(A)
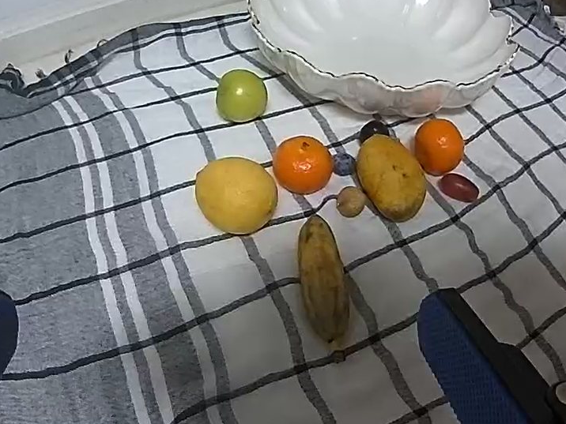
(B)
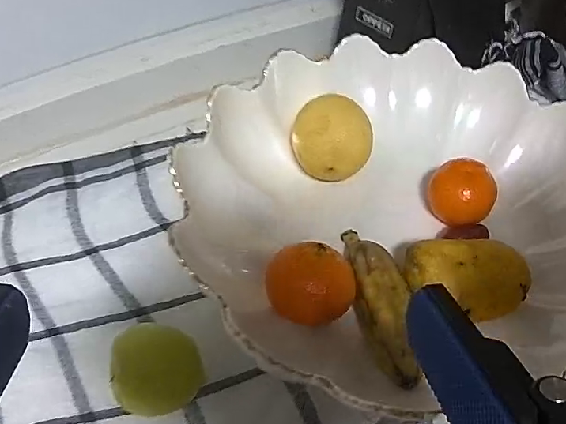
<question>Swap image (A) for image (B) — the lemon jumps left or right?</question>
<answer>right</answer>
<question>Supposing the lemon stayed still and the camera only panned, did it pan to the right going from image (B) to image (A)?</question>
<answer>yes</answer>
